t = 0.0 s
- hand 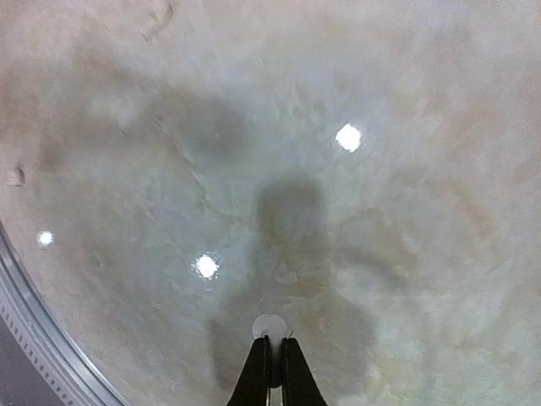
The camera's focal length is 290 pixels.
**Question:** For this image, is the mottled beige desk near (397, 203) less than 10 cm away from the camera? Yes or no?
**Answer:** no

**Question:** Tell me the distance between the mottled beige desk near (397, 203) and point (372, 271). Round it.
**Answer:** 4 cm

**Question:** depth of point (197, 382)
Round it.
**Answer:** 19 cm

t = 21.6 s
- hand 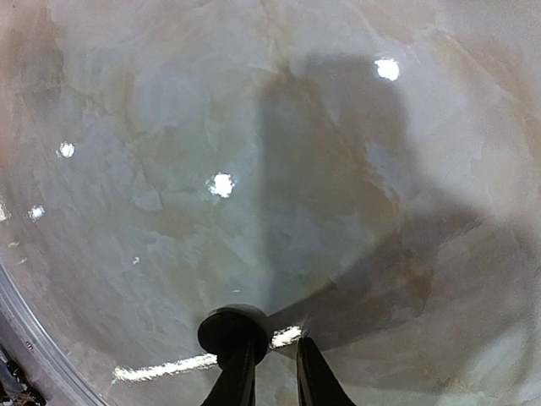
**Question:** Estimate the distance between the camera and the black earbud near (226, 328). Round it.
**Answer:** 10 cm

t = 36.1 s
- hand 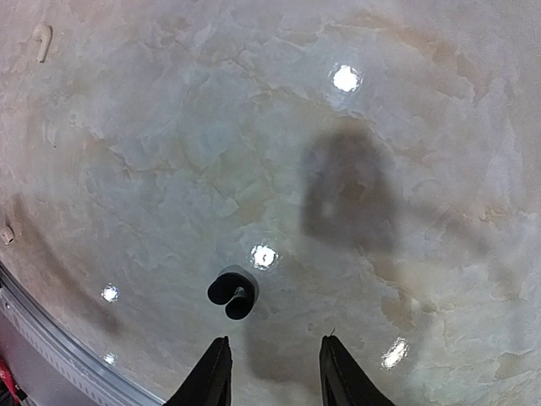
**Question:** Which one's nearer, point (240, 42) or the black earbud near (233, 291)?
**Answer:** point (240, 42)

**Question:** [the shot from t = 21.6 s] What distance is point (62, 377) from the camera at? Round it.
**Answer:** 21 cm

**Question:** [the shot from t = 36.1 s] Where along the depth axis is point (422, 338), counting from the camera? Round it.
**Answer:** 14 cm

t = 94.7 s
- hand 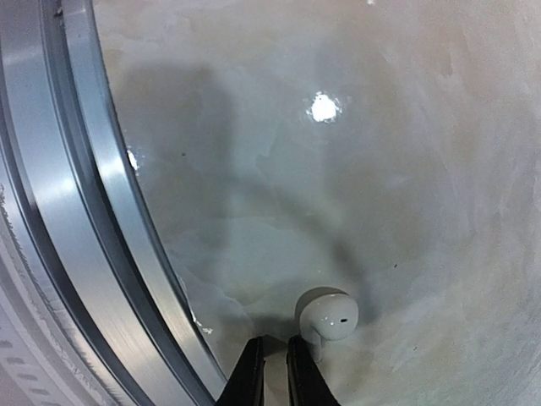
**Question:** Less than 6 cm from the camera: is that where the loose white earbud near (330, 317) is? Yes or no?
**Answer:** no

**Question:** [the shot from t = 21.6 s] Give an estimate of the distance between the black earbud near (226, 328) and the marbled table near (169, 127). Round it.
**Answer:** 7 cm

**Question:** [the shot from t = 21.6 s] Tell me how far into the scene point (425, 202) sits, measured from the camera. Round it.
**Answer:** 7 cm

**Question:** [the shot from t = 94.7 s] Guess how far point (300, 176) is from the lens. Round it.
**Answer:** 8 cm

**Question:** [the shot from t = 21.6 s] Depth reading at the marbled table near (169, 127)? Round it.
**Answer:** 8 cm

